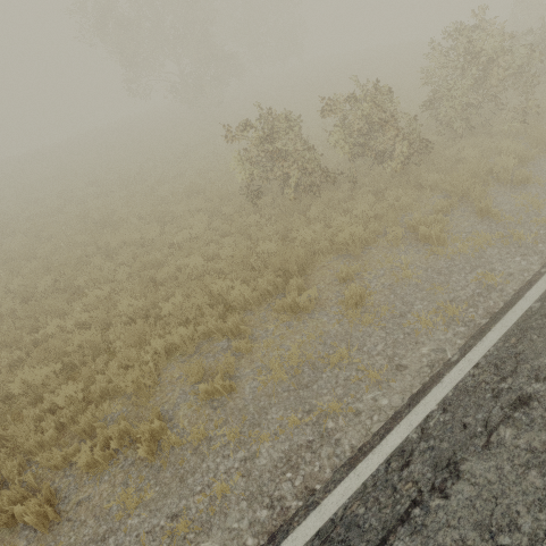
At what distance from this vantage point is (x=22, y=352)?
8.08m

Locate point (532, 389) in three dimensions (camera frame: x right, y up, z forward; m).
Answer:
(3.06, -1.36, 4.29)

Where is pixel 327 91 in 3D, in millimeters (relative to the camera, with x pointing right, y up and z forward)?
(3823, 12718, 24434)

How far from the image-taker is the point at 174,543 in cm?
422

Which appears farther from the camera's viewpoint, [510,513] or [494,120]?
[494,120]

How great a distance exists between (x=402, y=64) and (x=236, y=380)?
28.3 meters

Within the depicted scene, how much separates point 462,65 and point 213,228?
30.1ft

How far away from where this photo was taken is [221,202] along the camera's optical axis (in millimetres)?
11760

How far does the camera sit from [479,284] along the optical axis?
20.2 feet

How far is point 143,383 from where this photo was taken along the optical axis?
6.04m

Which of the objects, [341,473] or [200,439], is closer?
[341,473]

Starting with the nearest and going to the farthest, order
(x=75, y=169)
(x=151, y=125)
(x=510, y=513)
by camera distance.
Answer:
(x=510, y=513) < (x=75, y=169) < (x=151, y=125)

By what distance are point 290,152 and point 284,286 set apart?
15.6 feet

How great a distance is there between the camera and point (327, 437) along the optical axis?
15.5ft

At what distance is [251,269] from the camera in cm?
866

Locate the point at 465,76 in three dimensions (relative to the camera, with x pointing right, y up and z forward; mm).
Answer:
(5925, 6034, 10584)

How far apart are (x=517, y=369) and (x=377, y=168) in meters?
7.09

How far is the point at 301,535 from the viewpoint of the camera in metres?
3.84

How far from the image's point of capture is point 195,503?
4540mm

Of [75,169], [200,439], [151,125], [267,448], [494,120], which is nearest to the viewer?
[267,448]

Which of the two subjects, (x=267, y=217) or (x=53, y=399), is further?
(x=267, y=217)
